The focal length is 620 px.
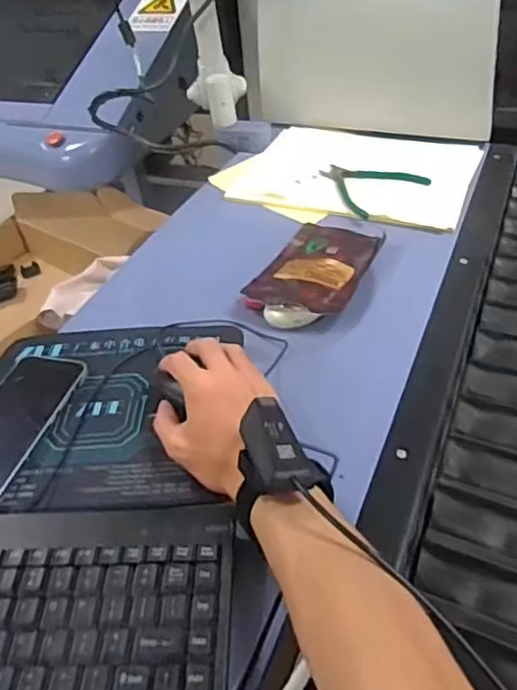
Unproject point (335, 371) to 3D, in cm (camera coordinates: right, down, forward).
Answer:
(7.2, 2.1, 59.5)

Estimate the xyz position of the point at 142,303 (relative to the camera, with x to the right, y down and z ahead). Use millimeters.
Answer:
(-133, -51, 718)

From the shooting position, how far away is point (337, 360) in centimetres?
60.8

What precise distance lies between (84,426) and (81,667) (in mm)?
205

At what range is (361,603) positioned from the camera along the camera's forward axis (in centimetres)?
33.1

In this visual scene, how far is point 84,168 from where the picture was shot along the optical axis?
4.862 ft

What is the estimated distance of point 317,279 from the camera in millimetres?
677

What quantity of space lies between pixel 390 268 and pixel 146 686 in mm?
459

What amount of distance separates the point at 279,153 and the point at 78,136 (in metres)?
0.751

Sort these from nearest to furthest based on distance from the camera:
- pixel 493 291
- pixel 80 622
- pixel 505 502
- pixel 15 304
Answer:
1. pixel 80 622
2. pixel 505 502
3. pixel 493 291
4. pixel 15 304

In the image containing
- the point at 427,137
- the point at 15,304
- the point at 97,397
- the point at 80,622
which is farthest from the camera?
the point at 15,304

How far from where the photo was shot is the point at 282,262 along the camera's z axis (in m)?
0.720

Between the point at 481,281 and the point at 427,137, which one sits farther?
the point at 427,137

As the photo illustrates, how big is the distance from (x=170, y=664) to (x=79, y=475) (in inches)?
6.98

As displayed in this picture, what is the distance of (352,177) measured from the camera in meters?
0.826

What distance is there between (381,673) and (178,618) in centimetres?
16.5

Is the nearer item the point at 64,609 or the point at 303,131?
the point at 64,609

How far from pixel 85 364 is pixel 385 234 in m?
0.370

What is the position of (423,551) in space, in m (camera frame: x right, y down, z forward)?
(0.115, 0.138, 0.470)

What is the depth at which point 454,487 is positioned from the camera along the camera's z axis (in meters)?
0.503

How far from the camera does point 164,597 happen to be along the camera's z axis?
0.428 metres

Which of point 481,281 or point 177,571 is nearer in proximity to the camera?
point 177,571

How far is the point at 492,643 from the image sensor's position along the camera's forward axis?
428 millimetres
